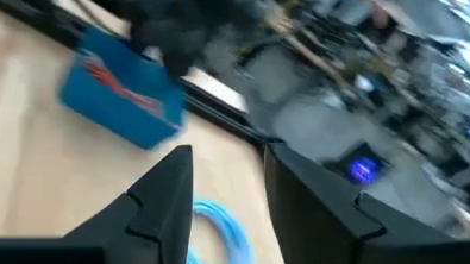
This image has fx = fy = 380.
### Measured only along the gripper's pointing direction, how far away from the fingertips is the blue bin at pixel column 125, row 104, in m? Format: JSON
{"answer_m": 0.397}

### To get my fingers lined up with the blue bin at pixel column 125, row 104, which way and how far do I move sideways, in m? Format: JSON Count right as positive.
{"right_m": -0.100}

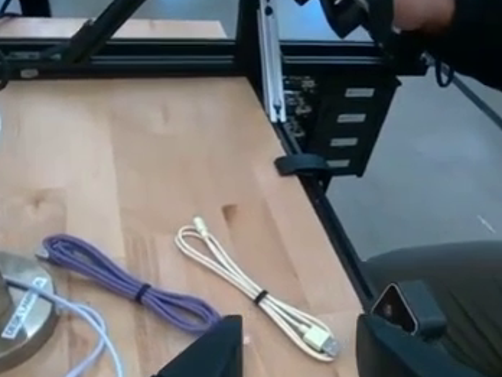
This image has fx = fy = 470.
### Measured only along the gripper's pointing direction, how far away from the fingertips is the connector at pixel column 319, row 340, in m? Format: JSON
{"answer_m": 0.214}

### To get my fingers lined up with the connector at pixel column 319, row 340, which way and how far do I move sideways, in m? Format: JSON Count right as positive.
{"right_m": 0.038}

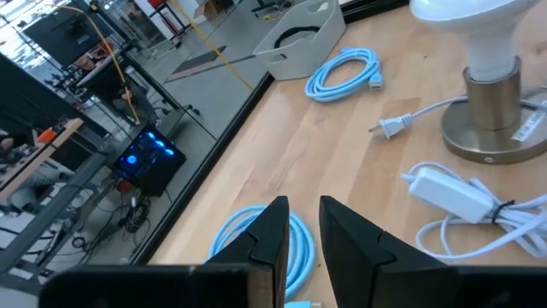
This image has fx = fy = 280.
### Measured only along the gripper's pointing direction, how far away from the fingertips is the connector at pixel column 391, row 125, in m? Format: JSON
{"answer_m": 0.242}

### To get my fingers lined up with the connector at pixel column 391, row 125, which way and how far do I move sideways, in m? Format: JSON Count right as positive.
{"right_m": 0.134}

